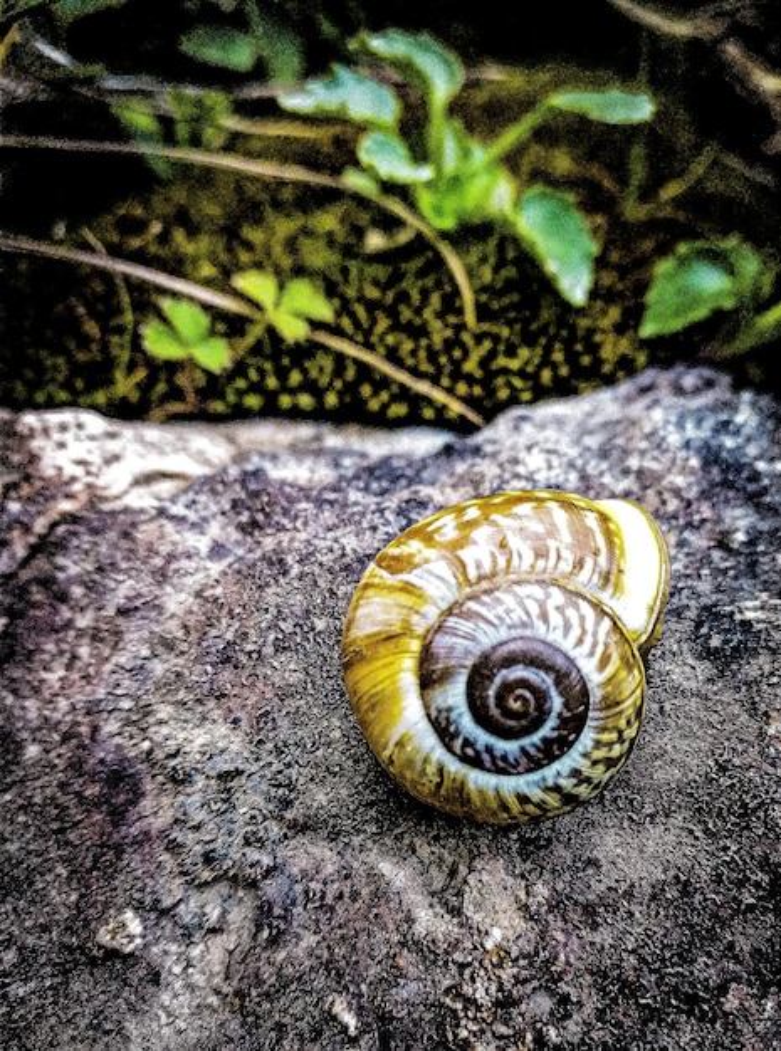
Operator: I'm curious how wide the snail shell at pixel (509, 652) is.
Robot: Edge to edge, the snail shell at pixel (509, 652) spans 2.1 centimeters.
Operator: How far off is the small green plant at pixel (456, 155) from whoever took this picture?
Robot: The camera sees the small green plant at pixel (456, 155) at a depth of 9.4 centimeters.
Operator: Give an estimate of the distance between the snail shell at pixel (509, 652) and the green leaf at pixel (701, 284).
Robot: The segment joining the snail shell at pixel (509, 652) and the green leaf at pixel (701, 284) has a length of 4.1 centimeters.
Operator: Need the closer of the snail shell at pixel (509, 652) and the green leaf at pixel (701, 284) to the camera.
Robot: Looking at the snail shell at pixel (509, 652) and the green leaf at pixel (701, 284), the camera sits closer to the snail shell.
